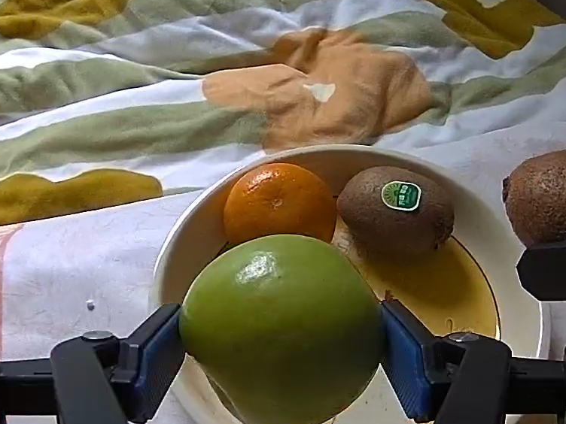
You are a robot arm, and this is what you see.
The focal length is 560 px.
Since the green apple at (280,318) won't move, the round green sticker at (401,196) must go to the left in the image to meet it.
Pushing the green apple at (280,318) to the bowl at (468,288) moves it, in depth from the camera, farther
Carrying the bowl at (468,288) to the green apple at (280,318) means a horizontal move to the left in the frame.
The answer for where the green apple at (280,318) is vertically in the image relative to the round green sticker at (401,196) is down.
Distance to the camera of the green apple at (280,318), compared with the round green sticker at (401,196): closer.
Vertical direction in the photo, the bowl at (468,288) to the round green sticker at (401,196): up.
